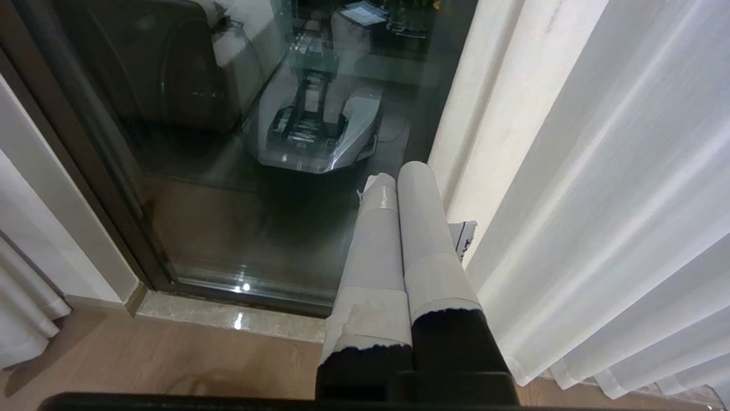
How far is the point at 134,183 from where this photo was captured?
90.6 centimetres

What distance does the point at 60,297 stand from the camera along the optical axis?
47.27 inches

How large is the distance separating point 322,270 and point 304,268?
0.055 meters

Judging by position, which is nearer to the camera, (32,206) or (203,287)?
(32,206)

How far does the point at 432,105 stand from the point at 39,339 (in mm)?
1357

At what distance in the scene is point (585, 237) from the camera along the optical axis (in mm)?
687

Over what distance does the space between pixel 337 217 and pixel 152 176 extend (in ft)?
1.513

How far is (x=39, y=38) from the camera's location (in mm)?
642

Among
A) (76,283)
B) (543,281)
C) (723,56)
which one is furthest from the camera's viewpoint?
(76,283)

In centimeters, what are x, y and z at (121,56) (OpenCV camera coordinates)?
(-43.4, -27.9, 65.1)

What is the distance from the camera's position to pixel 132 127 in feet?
2.562

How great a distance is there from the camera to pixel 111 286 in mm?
1135

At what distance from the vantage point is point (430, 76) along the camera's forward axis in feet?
1.950

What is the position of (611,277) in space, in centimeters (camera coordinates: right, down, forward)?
(51.0, 13.4, 74.8)

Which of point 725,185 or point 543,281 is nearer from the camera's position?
point 725,185

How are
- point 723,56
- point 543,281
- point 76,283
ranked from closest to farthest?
point 723,56 → point 543,281 → point 76,283

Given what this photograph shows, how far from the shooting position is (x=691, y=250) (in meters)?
0.648

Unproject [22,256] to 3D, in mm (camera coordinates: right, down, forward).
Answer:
(-971, 124, 1041)

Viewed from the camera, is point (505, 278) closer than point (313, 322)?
Yes

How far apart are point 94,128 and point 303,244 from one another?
0.544m

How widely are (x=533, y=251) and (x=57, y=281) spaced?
1.373 meters

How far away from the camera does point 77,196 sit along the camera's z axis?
3.082ft

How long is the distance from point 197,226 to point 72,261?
0.385 m
